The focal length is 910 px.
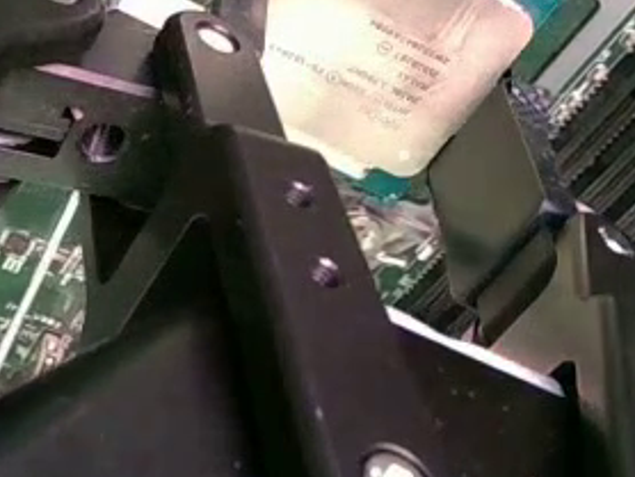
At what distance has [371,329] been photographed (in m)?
0.077

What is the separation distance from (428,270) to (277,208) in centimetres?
11.2

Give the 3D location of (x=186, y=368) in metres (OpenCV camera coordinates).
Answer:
(-0.010, 0.010, 0.072)

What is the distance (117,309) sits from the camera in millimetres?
98

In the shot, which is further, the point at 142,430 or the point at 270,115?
the point at 270,115

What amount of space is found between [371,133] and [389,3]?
0.025 metres

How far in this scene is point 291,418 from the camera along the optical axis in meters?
0.067

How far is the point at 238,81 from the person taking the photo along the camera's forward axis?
4.09 inches

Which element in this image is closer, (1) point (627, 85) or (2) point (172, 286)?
(2) point (172, 286)

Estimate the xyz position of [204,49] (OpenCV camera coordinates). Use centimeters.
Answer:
(-1.3, -2.3, 10.6)

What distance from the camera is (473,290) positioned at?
0.446ft

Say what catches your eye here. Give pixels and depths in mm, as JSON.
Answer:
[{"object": "cpu", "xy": [398, 12], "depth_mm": 140}]

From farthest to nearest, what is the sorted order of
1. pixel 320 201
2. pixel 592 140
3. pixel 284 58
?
pixel 592 140 → pixel 284 58 → pixel 320 201

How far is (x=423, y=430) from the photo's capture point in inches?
2.77

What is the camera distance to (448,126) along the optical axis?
0.154 metres

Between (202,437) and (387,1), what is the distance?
8.9 centimetres

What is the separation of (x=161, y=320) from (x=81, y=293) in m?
0.128

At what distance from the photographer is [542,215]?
0.127 metres
